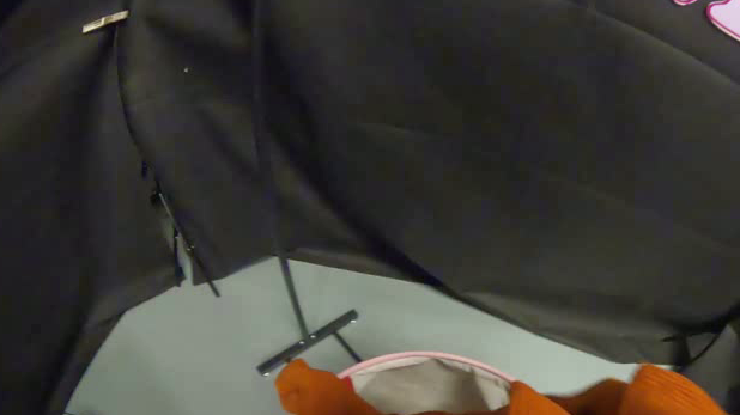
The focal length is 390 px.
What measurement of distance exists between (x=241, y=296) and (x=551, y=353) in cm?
100.1

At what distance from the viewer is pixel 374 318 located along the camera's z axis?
108.5 cm

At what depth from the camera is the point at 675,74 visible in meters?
0.42

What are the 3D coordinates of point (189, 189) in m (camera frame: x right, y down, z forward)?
(-0.491, -0.073, 0.958)

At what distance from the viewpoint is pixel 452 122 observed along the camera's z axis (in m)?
0.67

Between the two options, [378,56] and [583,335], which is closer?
[378,56]

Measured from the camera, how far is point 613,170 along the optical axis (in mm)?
598

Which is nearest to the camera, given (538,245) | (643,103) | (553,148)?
(643,103)

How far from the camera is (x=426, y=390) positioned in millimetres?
539

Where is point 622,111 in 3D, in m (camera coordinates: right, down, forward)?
(0.397, -0.202, 0.520)

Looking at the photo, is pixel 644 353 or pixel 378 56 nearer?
pixel 378 56

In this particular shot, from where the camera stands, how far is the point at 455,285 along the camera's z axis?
1.00 metres

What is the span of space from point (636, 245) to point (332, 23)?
803 millimetres

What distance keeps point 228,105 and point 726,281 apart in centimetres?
127.4

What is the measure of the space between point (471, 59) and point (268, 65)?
0.39 metres

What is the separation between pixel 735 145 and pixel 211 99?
107.0cm

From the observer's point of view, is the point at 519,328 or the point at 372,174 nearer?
the point at 372,174

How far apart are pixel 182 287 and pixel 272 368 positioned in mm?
482

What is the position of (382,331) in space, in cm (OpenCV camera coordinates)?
(2.5, 40.4, 105.5)

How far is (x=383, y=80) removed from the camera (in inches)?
26.08

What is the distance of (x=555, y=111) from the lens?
57.9cm

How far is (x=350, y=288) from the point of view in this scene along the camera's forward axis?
1.15 metres

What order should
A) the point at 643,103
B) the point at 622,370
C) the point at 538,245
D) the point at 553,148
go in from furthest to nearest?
the point at 622,370 → the point at 538,245 → the point at 553,148 → the point at 643,103
